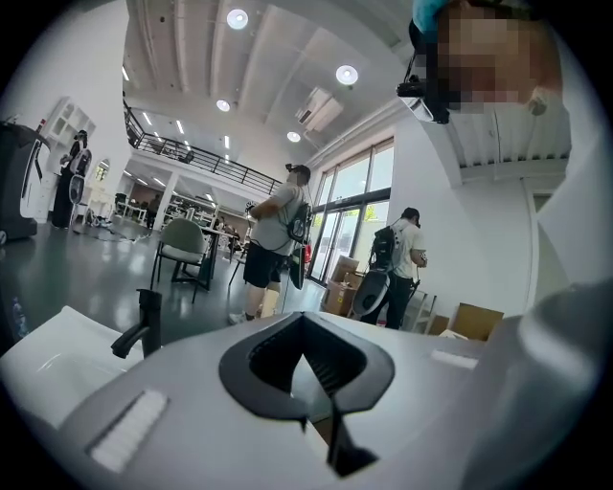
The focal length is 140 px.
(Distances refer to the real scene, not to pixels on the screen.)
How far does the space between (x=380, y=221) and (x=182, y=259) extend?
3.61m

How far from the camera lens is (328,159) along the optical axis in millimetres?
5151

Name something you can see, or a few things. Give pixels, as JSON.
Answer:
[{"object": "sink", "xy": [48, 368]}]

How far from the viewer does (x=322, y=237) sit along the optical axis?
482.9cm

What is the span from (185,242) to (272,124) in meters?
6.56

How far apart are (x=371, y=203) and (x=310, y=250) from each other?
236.5 centimetres

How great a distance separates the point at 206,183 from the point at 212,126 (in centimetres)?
306.4

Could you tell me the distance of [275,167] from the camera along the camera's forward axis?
6.11 meters

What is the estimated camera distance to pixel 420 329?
1418 mm

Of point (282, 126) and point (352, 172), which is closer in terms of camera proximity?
point (352, 172)

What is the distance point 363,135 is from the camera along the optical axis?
12.231 feet

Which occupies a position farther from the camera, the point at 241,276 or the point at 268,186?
the point at 268,186

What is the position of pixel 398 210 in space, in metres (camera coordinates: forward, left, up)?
(2.402, -1.841, 0.600)

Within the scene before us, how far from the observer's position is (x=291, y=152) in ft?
20.53

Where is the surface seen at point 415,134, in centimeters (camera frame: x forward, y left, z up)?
(225.1, -250.6, 237.4)

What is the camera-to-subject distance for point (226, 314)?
125.8 centimetres

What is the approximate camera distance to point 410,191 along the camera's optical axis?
7.378ft

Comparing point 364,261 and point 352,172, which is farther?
point 352,172
